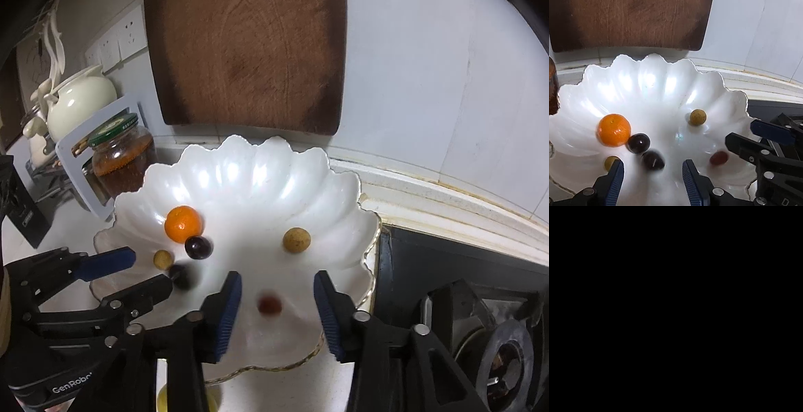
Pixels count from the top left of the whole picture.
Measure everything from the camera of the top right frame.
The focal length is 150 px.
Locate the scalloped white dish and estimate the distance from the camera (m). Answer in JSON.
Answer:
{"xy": [654, 84], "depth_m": 0.282}

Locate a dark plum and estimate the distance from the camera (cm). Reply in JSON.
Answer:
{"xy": [653, 160], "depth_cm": 16.2}

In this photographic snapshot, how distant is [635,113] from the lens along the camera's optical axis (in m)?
0.243

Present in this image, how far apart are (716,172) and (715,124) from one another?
0.289ft

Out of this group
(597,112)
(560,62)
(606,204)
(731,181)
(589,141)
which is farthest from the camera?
(560,62)

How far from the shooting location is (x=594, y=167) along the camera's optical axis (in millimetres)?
147

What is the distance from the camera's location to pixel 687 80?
0.940 feet

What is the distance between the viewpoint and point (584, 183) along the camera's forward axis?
112mm

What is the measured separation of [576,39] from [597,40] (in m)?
0.037

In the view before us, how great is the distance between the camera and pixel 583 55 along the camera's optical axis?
24.8 centimetres

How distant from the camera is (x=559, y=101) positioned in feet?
0.512

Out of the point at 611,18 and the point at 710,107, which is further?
the point at 710,107

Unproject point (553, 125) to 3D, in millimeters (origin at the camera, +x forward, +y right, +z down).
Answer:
(132, -140, 21)

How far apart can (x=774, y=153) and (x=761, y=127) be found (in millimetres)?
61

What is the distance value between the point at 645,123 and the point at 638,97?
5.8 centimetres

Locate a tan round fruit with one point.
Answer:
(610,162)

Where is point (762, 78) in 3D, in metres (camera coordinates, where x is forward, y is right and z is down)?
(0.386, 0.250, -0.078)

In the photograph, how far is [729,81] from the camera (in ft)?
1.202

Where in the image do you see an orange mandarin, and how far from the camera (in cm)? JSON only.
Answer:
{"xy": [614, 130], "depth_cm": 17.3}

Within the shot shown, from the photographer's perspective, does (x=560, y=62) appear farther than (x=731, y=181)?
Yes

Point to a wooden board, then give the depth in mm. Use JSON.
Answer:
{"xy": [629, 2], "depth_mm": 186}

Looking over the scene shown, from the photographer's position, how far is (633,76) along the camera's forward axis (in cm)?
26.6
